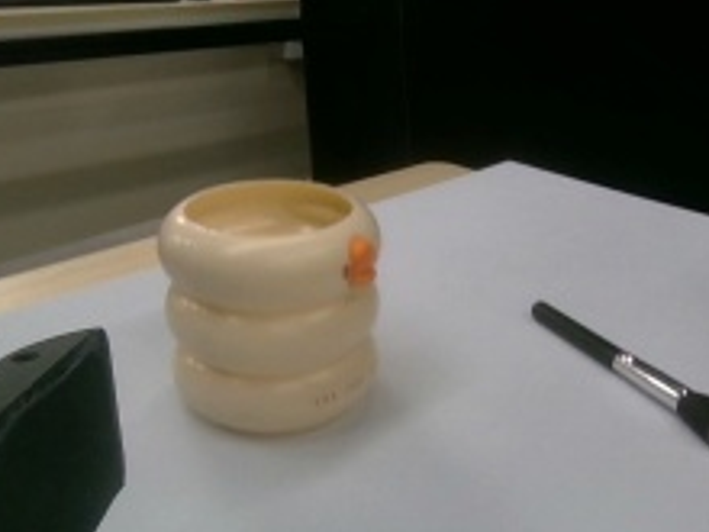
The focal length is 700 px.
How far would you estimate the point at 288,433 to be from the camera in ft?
1.08

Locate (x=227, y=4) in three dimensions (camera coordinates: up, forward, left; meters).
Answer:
(0.618, 1.708, 0.300)

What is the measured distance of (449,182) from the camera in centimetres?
68.6

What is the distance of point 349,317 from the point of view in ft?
1.04

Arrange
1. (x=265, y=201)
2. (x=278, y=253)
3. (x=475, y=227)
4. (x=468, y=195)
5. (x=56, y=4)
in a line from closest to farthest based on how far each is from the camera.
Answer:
(x=278, y=253) → (x=265, y=201) → (x=475, y=227) → (x=468, y=195) → (x=56, y=4)

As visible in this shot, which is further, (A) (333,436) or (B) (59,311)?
(B) (59,311)

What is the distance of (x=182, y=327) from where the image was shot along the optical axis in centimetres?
31.7

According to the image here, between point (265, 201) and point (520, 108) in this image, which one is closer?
point (265, 201)

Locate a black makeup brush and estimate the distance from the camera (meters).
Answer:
[639,372], 0.362 meters

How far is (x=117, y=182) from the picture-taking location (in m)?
1.66

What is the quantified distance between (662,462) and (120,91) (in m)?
1.52

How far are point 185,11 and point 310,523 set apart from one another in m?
1.55

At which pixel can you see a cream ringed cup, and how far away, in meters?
[269, 304], 0.295 meters

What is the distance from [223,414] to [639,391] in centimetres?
21.5

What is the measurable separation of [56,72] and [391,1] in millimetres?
717

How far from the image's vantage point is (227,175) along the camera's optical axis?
73.67 inches

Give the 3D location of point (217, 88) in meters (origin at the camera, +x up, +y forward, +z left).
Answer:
(0.437, 1.774, 0.337)

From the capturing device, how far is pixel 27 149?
149.0cm

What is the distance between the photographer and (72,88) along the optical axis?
4.994 ft
